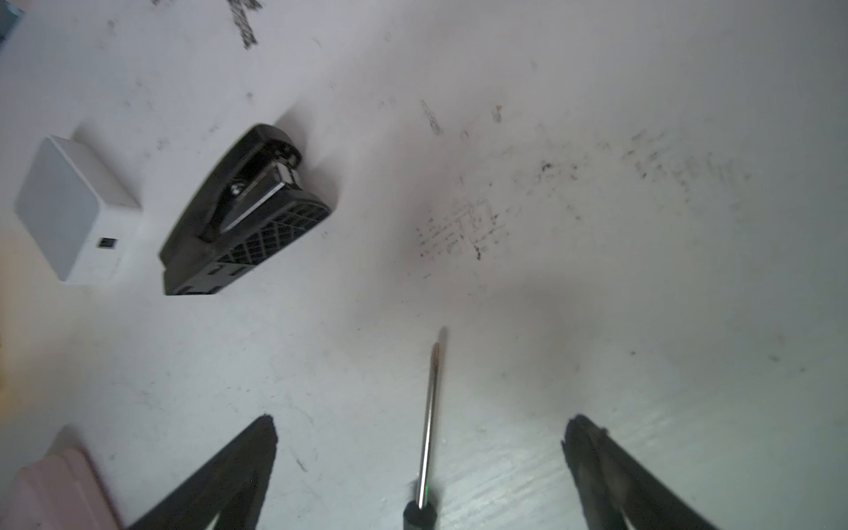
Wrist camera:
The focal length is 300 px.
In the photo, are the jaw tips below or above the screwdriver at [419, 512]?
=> Above.
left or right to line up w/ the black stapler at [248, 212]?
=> Left.
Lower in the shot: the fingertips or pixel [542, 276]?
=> The fingertips.
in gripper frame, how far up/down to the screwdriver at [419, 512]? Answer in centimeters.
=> Down: 7.4 cm.
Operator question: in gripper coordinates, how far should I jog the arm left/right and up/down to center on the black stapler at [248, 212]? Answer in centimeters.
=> Left: 9.1 cm / up: 3.7 cm.
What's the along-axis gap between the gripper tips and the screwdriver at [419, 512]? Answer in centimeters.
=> About 1.3 cm.
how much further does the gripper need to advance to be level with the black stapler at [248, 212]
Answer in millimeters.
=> About 92 mm.
